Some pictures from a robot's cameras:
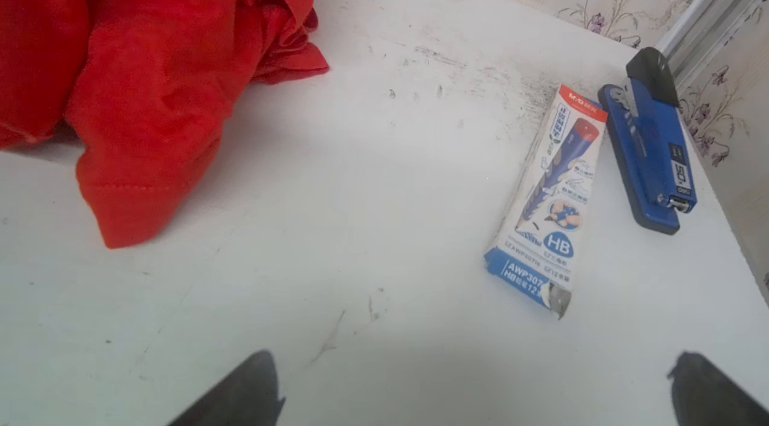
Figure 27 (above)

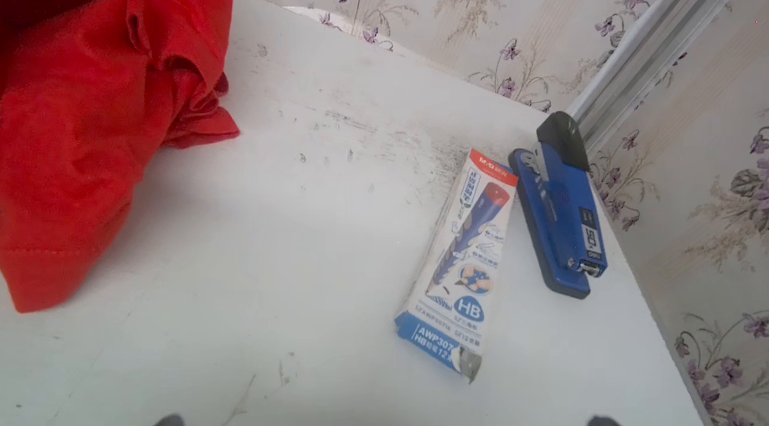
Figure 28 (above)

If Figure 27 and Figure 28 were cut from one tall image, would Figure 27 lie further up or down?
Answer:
down
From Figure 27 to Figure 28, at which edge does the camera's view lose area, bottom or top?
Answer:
bottom
